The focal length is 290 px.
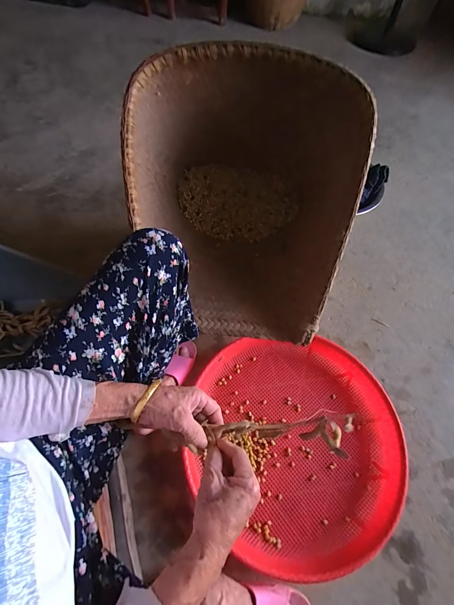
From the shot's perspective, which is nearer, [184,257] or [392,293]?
[184,257]

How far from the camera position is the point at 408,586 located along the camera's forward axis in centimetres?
54.2

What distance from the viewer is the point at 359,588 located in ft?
1.77

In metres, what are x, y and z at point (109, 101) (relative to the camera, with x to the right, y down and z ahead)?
(-0.477, -0.815, 1.166)

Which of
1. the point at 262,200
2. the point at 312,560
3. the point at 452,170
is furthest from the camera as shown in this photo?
the point at 452,170

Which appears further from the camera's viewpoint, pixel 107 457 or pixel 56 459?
pixel 107 457

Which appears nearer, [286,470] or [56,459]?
[56,459]

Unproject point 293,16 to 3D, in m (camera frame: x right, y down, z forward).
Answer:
(0.346, -1.480, 1.488)

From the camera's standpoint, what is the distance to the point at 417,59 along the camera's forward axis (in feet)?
4.93

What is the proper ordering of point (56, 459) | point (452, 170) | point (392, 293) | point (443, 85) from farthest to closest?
point (443, 85) → point (452, 170) → point (392, 293) → point (56, 459)

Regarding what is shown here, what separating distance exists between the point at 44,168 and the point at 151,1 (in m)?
0.99

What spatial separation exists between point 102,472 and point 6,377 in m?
0.18

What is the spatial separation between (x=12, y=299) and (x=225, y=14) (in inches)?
65.12

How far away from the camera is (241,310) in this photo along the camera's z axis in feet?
2.01

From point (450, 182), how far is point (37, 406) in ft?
4.79

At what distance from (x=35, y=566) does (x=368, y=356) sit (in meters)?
0.74

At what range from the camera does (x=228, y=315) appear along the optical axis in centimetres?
59.8

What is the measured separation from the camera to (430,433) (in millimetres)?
674

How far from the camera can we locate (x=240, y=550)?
519 mm

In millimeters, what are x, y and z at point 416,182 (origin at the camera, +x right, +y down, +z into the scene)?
(721, -457, 1097)

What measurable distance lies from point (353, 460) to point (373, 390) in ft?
0.52

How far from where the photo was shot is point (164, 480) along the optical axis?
59.9 centimetres

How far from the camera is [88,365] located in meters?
0.37
